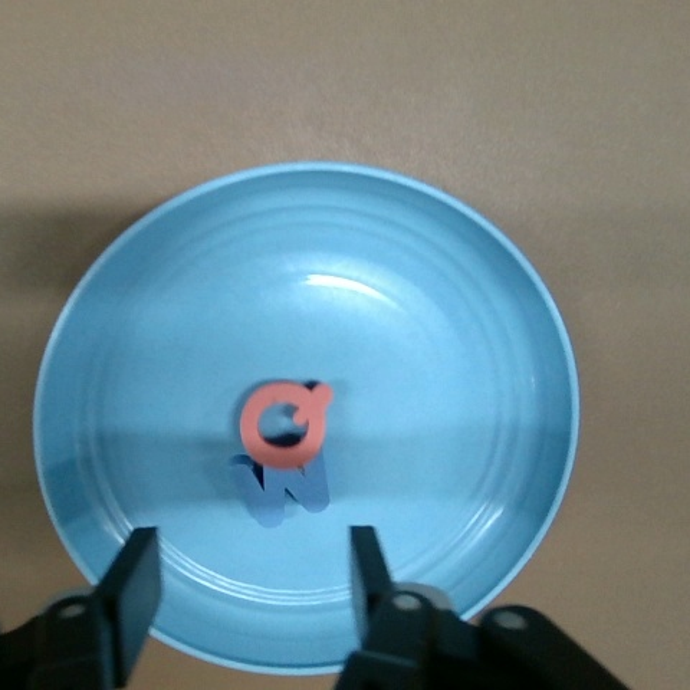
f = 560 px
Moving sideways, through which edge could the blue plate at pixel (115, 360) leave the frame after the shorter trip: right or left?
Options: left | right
left

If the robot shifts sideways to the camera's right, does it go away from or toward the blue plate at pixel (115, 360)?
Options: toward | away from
away from

